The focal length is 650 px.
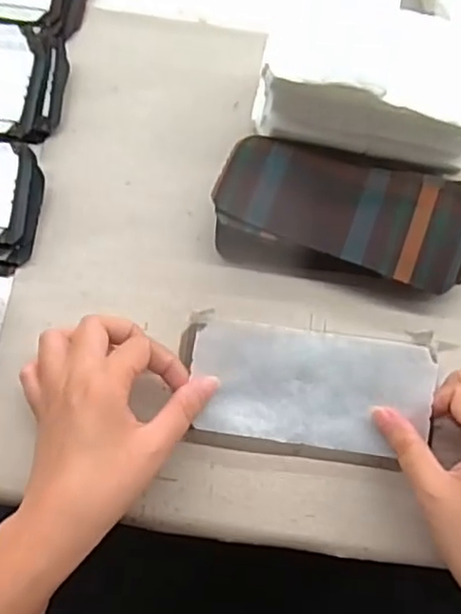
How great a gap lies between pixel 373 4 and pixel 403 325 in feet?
0.821

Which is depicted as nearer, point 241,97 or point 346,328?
point 346,328

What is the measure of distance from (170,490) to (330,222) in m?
0.203

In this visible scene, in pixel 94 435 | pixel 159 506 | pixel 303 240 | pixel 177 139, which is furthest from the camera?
pixel 177 139

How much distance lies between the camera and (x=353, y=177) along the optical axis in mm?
452

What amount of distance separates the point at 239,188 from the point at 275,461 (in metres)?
0.180

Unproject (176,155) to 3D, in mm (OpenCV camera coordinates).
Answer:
(-39, -107, 482)

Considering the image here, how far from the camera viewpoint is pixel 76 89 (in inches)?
19.34

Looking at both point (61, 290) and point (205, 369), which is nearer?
point (205, 369)

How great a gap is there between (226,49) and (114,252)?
18.2cm

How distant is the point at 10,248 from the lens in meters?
0.440

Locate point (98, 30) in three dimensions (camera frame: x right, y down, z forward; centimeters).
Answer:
(-9.8, -20.4, 50.9)

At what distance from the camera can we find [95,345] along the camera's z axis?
388mm

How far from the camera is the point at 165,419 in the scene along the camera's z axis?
1.207ft

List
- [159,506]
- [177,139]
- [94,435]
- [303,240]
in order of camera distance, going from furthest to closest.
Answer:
[177,139] > [303,240] > [159,506] > [94,435]

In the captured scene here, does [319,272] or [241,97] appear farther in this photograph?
[241,97]

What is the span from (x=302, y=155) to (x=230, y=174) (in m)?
0.053

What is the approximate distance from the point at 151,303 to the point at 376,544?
212mm

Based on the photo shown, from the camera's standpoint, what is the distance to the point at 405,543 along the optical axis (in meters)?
0.387

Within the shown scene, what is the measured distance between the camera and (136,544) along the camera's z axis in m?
0.532

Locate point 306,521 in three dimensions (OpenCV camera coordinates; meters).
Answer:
(0.047, 0.134, 0.395)

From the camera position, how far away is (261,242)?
432 mm

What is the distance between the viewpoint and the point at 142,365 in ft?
1.249
